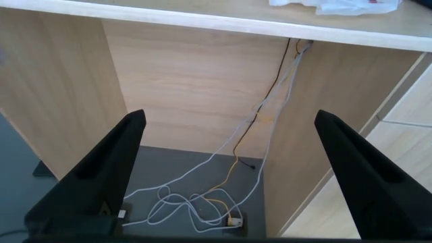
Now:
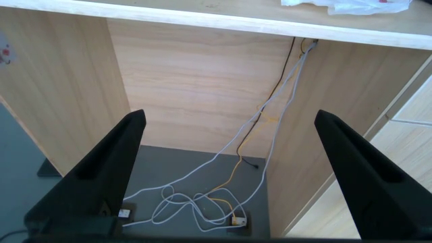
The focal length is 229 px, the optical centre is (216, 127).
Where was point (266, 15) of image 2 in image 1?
[254, 15]
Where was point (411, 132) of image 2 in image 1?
[402, 133]
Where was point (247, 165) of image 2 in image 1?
[243, 165]
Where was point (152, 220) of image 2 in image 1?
[147, 220]
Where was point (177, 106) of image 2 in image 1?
[173, 106]
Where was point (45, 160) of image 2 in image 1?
[39, 161]
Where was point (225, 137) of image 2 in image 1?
[221, 137]
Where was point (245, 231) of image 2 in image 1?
[241, 232]
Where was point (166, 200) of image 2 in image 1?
[162, 201]
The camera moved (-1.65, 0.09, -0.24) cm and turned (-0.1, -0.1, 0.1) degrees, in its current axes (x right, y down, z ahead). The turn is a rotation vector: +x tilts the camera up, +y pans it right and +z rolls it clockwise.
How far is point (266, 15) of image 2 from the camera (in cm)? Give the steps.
Same point in image 1: (254, 15)
Lens distortion: small
Without the rotation = (254, 15) rotated by (0.1, 0.1, -0.1) degrees = (254, 14)
Parallax in x = 254 - 266 = -12 px
Pixels from centre = 254 - 216 = 38 px
Depth = (focal length * move right - pixels from centre * move ahead) / parallax = (229 * (-1.65) - 38 * (-0.24)) / (-12) = (-377.85 - (-9.12)) / (-12) = -368.73 / (-12) = 30.7 cm
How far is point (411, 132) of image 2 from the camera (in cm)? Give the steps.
Same point in image 1: (402, 133)
Lens distortion: small
Without the rotation = (402, 133) rotated by (0.1, 0.1, -0.1) degrees = (403, 132)
Parallax in x = 403 - 411 = -8 px, too small to triangulate
Depth by eye ≈ 43.5 cm
